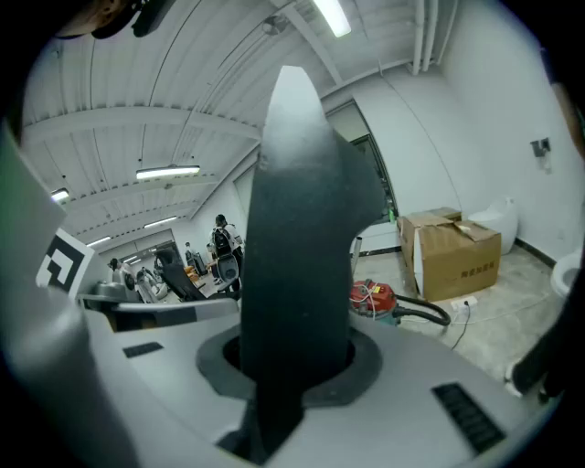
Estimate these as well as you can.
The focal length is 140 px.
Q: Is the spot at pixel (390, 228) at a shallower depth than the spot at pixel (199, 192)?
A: yes
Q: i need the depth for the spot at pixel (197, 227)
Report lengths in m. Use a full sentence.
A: The estimated depth of the spot at pixel (197, 227) from the camera is 5.13 m.
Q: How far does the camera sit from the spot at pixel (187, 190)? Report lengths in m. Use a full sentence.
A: Seen from the camera, the spot at pixel (187, 190) lies at a depth of 3.34 m.
